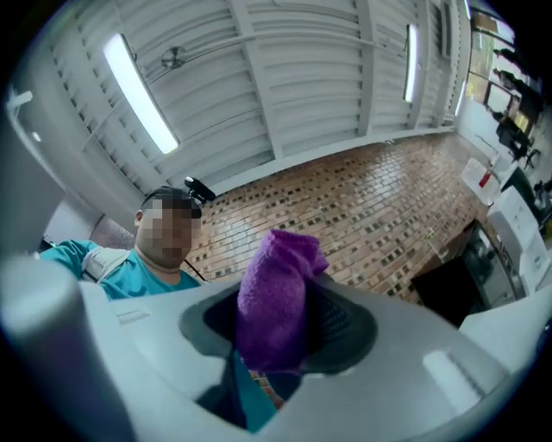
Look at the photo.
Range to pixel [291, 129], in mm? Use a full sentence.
The range from the camera to pixel [291, 129] is 1501 millimetres.
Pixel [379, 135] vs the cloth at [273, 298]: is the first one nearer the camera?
no
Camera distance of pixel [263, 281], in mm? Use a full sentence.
The range from the camera to pixel [263, 281] is 71 millimetres.
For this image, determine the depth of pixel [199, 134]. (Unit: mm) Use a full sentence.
The depth of pixel [199, 134] is 1192 millimetres.
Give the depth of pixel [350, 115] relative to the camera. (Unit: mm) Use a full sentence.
The distance between the lens and pixel [350, 115] is 1513 millimetres.
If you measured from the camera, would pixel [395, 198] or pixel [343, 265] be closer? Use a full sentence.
Comparing how far pixel [395, 198] and pixel [343, 265] are from the camera, the nearer is pixel [343, 265].
